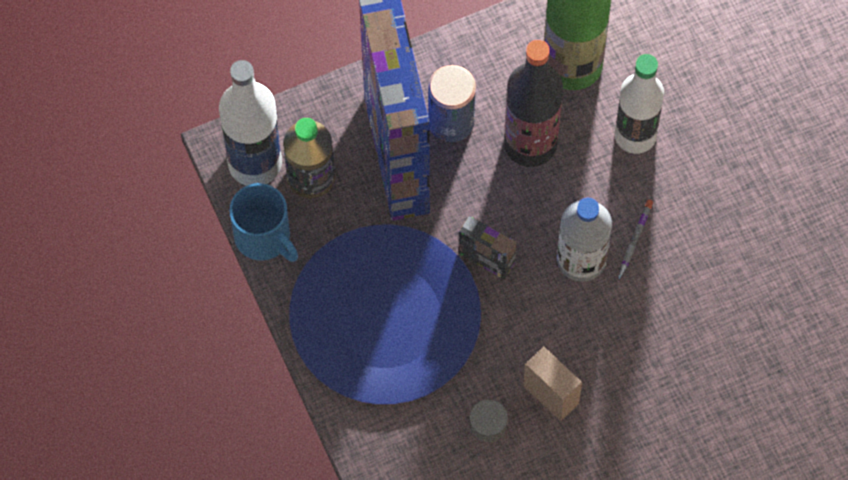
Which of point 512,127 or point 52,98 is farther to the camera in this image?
point 52,98

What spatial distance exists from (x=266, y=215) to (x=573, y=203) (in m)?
0.44

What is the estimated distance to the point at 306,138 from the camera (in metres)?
3.91

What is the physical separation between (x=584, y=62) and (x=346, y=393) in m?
0.57

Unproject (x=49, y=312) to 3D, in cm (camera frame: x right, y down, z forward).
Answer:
(-61.0, 11.8, 470.1)

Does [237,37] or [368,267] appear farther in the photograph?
[237,37]

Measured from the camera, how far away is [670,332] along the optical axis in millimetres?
3981

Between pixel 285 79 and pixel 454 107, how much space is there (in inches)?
36.41

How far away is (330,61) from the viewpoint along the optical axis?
4869 millimetres

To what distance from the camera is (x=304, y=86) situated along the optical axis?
4.12 metres

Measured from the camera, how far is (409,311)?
3.99 metres

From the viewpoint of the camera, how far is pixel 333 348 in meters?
3.97

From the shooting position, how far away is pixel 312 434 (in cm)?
462.2

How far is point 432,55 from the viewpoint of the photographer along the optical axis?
4.14 meters

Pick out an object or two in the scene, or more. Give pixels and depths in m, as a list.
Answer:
- pen [636, 236]: 4.024 m
- mug [261, 223]: 4.039 m

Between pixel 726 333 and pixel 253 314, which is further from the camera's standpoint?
pixel 253 314

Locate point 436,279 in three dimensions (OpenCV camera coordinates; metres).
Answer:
(0.017, 0.055, 4.003)

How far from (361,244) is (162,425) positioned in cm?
75.3
